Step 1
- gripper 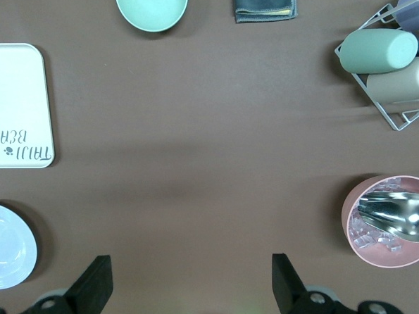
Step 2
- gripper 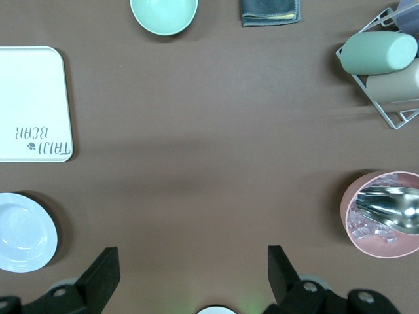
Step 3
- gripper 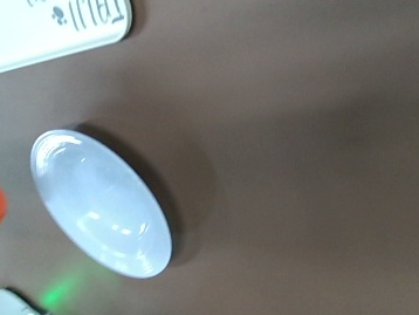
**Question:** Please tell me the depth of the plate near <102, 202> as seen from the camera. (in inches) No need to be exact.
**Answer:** It's roughly 24 inches from the lens.

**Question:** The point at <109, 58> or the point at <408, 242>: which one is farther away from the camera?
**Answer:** Looks like the point at <109, 58>.

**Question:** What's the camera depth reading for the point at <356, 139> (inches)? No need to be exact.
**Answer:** Its depth is about 14 inches.

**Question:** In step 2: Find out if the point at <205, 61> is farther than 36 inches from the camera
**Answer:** no

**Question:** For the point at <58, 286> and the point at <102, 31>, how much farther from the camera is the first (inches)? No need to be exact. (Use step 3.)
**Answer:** Close to 17 inches.

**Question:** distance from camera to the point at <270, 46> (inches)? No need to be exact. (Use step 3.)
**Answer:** About 14 inches from the camera.

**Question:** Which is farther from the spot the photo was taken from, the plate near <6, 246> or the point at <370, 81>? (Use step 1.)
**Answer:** I'd go with the plate near <6, 246>.

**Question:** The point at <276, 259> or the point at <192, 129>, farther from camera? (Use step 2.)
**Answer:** The farther one is the point at <192, 129>.

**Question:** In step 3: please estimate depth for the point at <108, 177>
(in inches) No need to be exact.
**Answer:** Its depth is about 22 inches.

